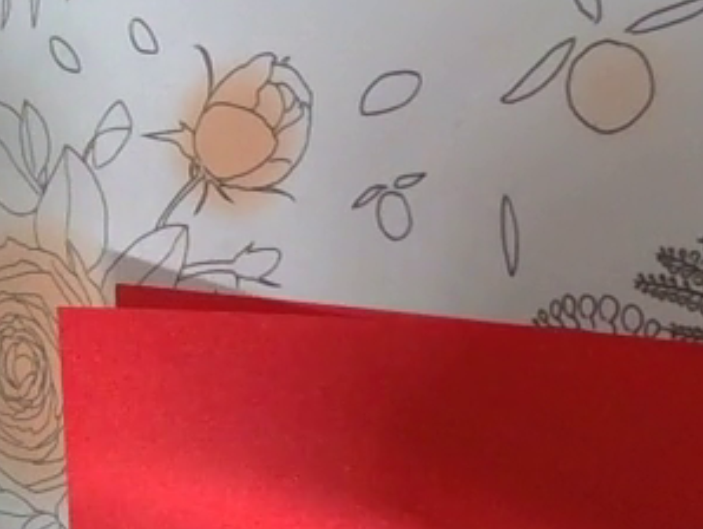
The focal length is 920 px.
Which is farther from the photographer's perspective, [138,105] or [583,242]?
[138,105]

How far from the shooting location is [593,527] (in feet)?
0.305

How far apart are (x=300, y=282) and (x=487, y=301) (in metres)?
0.025

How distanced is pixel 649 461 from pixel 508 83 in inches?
1.65

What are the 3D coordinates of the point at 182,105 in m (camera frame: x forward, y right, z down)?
(0.124, -0.022, -0.021)

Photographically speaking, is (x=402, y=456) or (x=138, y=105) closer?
(x=402, y=456)

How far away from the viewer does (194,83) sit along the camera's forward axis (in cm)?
12.2

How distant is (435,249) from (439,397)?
0.017m

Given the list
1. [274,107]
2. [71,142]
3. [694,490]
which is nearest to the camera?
[694,490]

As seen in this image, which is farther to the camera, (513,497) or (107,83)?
(107,83)

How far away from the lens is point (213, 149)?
4.77 inches

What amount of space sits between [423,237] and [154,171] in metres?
0.042

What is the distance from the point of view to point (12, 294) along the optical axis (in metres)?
0.145

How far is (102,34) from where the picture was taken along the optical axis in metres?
0.131

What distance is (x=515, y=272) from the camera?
0.099 meters

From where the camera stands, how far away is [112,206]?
132 mm

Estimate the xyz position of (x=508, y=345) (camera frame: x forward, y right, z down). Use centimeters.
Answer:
(9.7, 1.7, 0.9)

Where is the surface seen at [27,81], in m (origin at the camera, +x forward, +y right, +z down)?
(0.140, -0.048, -0.027)

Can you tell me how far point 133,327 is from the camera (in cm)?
12.6

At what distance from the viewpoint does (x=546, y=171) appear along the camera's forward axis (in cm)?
9.6

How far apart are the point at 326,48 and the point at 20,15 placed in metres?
0.056

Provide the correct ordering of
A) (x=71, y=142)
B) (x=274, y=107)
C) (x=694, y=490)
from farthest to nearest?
1. (x=71, y=142)
2. (x=274, y=107)
3. (x=694, y=490)

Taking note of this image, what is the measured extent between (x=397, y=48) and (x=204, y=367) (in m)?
0.047
